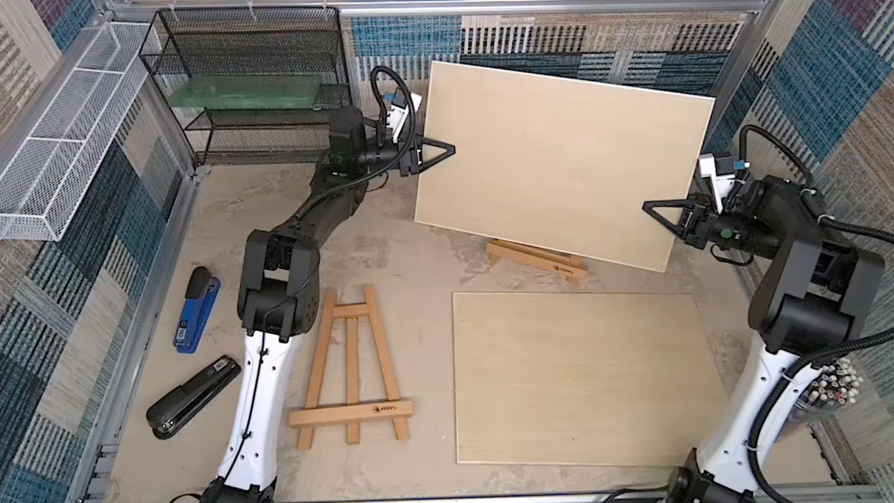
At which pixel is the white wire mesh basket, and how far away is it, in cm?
(41, 180), 73.2 cm
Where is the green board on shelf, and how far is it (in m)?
(202, 90), 1.007 m
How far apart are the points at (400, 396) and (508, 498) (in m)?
0.225
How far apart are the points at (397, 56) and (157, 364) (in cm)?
74.0
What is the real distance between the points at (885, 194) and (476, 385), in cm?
66.6
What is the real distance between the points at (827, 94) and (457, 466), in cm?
84.2
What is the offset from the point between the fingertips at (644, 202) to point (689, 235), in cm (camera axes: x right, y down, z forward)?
4.9, 5.3, -5.0
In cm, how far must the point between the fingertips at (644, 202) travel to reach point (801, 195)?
21.8
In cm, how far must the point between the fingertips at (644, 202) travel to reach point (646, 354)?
27.2
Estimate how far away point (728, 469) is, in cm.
64.7
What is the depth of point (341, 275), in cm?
103.4
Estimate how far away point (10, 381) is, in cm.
72.9
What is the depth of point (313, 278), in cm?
68.4
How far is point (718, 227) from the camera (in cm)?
82.3
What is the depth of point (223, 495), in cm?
65.6
